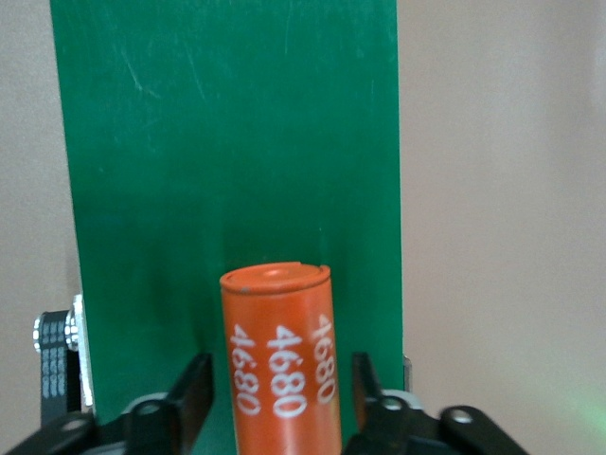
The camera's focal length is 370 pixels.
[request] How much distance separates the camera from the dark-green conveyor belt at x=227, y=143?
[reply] 6.3 in
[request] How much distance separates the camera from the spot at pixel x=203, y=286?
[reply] 6.4 in
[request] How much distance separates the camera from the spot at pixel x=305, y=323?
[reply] 5.2 in
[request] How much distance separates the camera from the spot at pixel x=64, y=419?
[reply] 4.1 in
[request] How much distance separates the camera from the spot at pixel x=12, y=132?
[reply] 7.6 in
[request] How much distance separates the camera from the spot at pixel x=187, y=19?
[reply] 5.9 in
